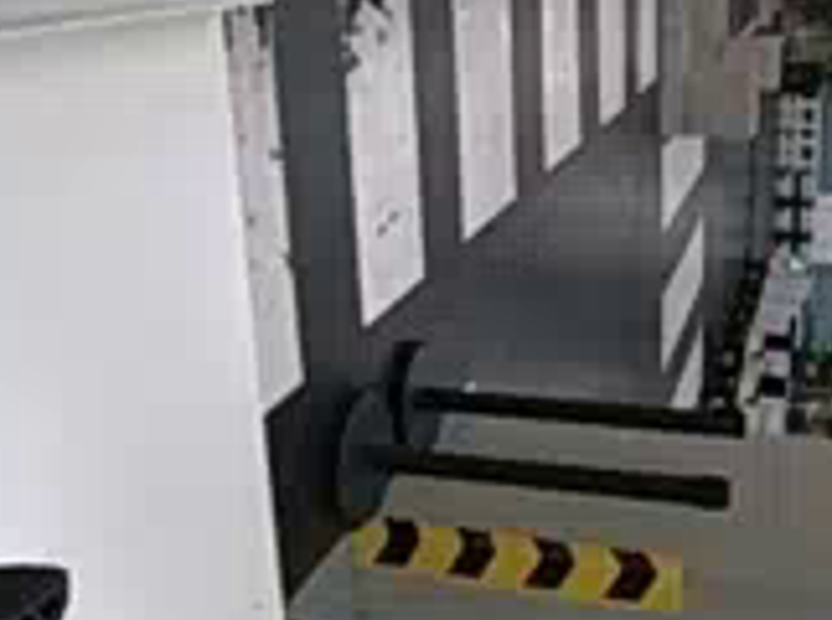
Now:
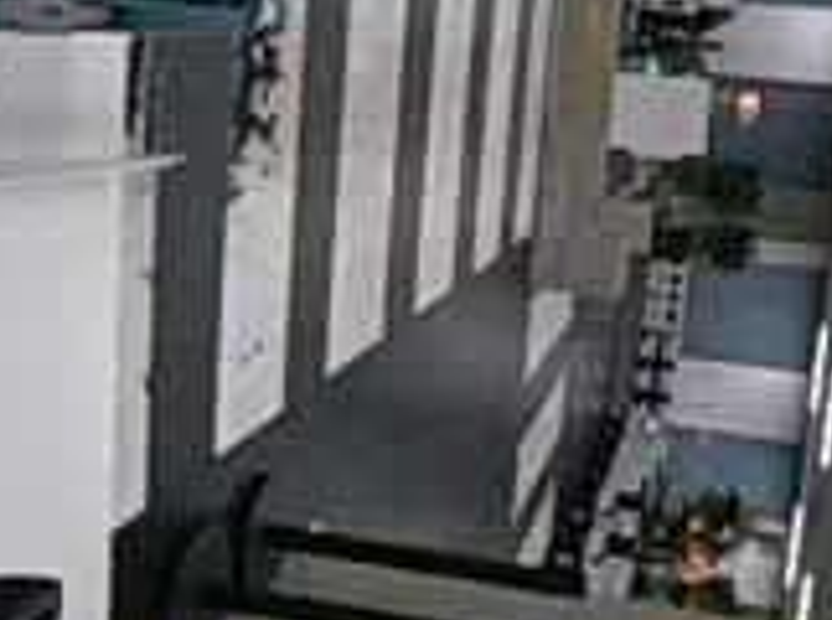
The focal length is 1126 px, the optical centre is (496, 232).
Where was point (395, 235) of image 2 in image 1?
[518, 92]
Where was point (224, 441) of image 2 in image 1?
[371, 312]
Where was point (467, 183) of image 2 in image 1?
[587, 34]
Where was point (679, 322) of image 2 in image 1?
[815, 158]
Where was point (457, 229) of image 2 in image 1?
[580, 82]
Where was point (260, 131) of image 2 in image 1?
out of view
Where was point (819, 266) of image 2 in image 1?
out of view
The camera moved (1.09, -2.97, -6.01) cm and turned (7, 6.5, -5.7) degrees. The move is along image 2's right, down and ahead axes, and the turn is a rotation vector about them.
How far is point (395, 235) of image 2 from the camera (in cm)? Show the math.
Same point in image 1: (518, 92)
Lens distortion: small
With the camera's turn undone = (518, 92) rotated by (-7, -6.5, 5.7) degrees = (397, 226)
Disparity in y = 226 - 235 = -9 px, too small to triangulate
Depth by eye ≈ 395.0 cm
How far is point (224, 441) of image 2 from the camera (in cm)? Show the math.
Same point in image 1: (371, 312)
Lens distortion: small
With the camera's turn undone = (371, 312) rotated by (-7, -6.5, 5.7) degrees = (222, 435)
Disparity in y = 435 - 441 = -6 px, too small to triangulate
Depth by eye ≈ 273.9 cm
